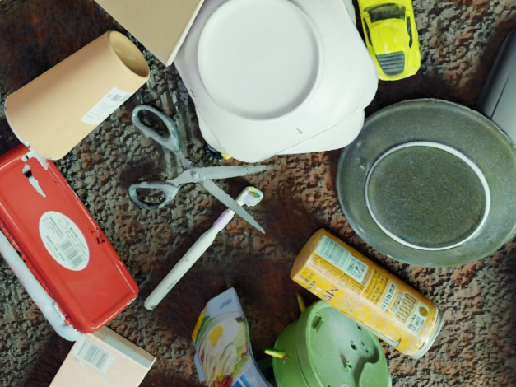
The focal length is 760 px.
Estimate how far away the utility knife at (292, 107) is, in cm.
71.0
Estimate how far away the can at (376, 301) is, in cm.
73.2
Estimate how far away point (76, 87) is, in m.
0.678
